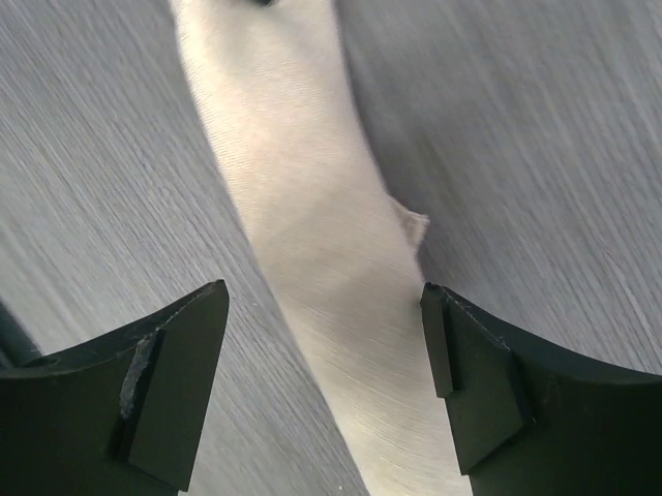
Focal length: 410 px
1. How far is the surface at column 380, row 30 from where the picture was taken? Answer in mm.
166 mm, roughly.
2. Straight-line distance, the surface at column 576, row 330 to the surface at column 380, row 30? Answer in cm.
It's about 16.0 cm.
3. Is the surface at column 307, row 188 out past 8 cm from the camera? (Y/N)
Y.
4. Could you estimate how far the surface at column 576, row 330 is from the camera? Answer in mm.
Maybe 187 mm.
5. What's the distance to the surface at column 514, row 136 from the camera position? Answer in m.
The camera is 0.170 m from the surface at column 514, row 136.
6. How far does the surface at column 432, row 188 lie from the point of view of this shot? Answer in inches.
Its depth is about 7.0 in.
